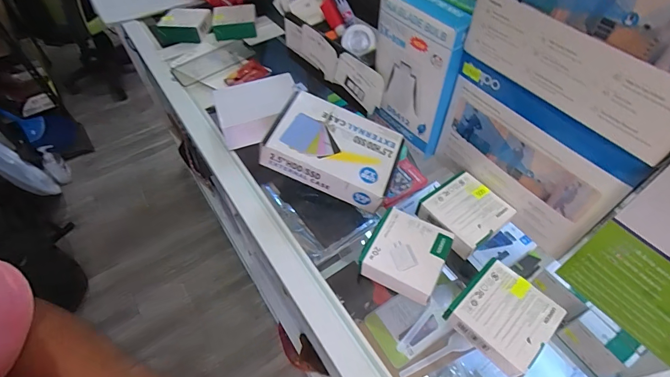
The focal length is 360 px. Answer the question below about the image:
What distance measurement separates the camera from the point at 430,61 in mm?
368

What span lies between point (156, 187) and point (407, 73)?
1620 millimetres

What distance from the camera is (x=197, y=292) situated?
1.45m

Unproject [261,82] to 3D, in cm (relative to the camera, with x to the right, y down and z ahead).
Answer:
(-10.7, -15.4, 51.6)

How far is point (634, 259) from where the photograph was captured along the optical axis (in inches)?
11.29

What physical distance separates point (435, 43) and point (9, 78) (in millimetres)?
1950

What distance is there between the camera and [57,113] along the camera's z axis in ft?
5.53

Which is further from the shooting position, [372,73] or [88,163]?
[88,163]

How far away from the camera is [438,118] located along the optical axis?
0.42 meters

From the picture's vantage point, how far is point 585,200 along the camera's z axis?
0.32 m

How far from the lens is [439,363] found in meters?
0.55

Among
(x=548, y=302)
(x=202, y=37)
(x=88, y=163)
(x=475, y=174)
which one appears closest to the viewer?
(x=548, y=302)

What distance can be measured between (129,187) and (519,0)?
178.5cm

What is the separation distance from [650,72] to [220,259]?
59.98 inches

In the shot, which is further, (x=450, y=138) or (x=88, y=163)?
(x=88, y=163)

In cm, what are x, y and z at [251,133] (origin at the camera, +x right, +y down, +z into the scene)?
(-11.1, -7.3, 47.3)

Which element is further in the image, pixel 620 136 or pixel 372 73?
pixel 372 73

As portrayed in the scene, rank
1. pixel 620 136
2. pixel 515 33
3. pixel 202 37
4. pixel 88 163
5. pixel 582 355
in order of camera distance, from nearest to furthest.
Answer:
1. pixel 620 136
2. pixel 515 33
3. pixel 582 355
4. pixel 202 37
5. pixel 88 163

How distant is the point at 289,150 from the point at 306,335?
2.752 feet

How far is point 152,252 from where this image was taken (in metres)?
1.53

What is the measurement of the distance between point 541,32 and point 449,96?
0.416 feet

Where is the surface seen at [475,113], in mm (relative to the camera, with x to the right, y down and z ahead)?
(150, -80, 379)

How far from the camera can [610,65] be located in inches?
9.62
